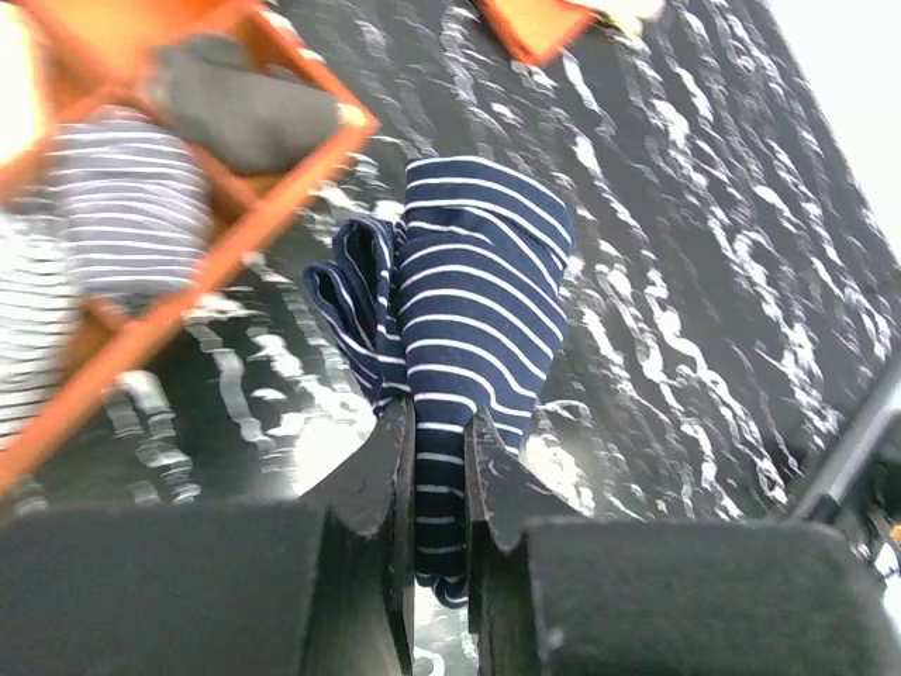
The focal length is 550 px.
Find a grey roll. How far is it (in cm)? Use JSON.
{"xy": [231, 99], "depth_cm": 27.2}
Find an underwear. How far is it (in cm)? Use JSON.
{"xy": [479, 280], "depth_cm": 13.9}
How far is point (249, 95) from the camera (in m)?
0.277
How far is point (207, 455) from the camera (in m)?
0.293
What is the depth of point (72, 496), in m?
0.264
